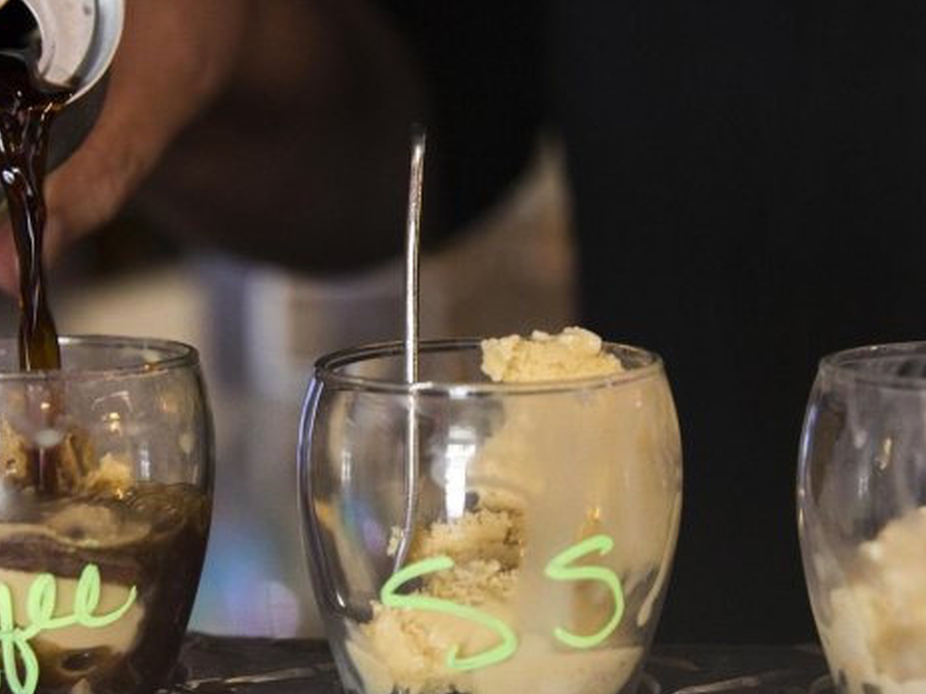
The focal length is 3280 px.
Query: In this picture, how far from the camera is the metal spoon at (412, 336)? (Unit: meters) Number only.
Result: 0.615
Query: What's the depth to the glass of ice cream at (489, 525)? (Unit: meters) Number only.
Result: 0.596
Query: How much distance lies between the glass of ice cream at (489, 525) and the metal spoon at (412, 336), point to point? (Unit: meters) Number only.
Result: 0.042
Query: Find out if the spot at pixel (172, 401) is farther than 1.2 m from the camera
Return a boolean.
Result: False
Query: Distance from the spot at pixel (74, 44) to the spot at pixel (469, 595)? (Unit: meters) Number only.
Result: 0.142
